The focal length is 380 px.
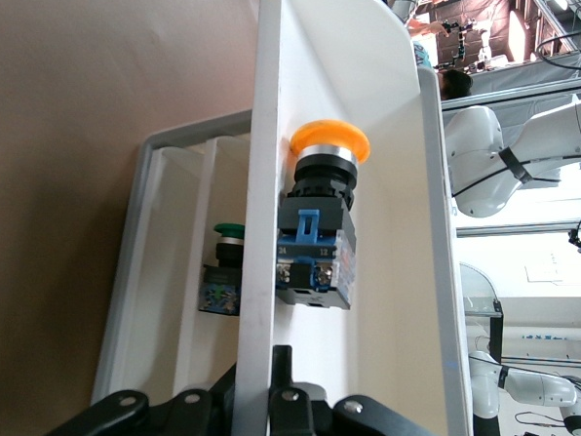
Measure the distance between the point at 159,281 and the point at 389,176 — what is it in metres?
0.23

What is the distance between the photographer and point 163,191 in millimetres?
377

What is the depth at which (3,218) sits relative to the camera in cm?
26.5

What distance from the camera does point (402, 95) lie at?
27.9cm

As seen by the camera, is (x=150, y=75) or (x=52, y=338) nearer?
(x=52, y=338)

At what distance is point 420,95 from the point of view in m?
0.28

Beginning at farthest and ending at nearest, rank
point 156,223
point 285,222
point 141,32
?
point 141,32 → point 156,223 → point 285,222

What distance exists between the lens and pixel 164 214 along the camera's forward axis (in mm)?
372

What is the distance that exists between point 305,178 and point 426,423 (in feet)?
0.51

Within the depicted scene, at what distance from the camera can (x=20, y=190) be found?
278 millimetres

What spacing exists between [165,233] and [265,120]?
0.24 meters

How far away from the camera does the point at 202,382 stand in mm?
297

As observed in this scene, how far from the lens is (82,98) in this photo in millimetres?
332

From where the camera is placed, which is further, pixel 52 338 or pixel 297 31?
pixel 52 338

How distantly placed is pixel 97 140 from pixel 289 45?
8.35 inches

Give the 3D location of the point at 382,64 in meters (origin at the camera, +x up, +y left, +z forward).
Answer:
(0.106, -0.064, 0.263)

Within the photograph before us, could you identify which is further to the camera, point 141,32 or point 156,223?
point 141,32

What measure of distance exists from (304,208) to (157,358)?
0.789ft

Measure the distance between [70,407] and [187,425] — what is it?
270 mm

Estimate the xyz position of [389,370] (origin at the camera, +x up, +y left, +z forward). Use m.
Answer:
(-0.102, -0.066, 0.251)

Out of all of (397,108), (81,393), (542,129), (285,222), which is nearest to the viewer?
(285,222)

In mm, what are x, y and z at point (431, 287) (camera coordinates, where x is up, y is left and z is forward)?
(-44, -90, 240)

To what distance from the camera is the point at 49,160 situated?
0.30 meters
